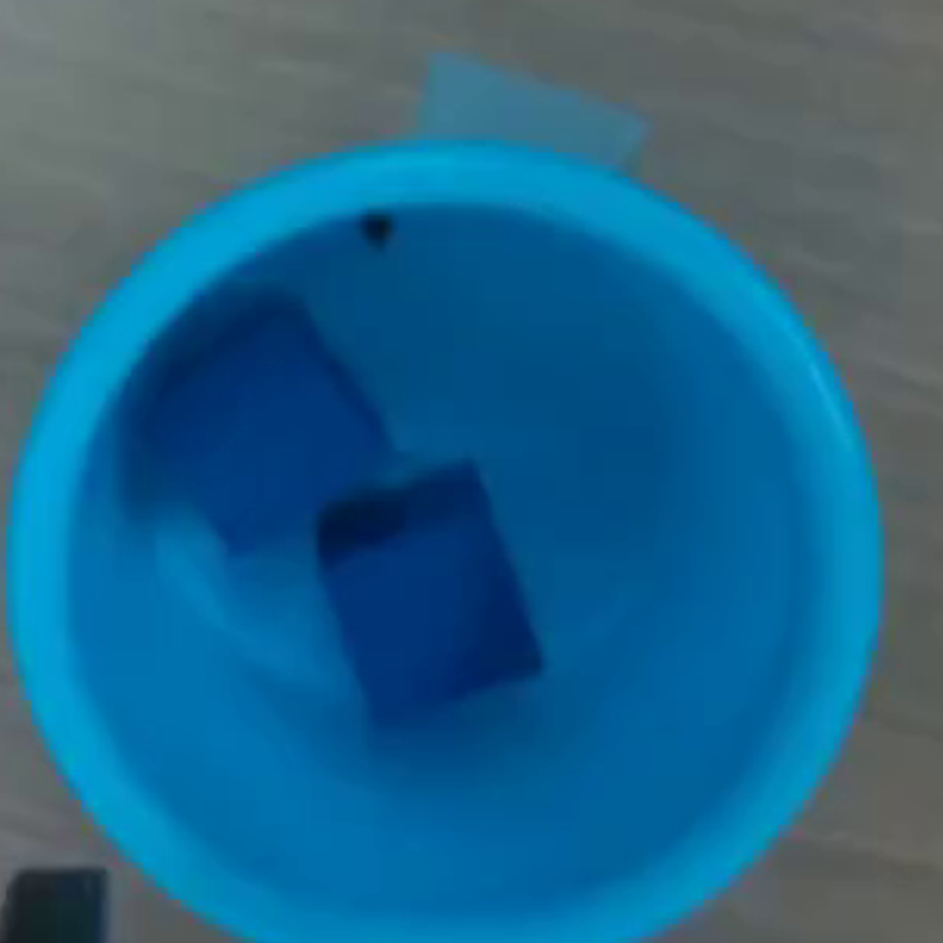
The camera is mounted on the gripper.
<question>From this photo, how wide is the blue bin at x=76, y=533, in m?</question>
<answer>0.099</answer>
<question>What is the distance between the camera and the blue bin at x=76, y=533, in m?</question>
<answer>0.223</answer>
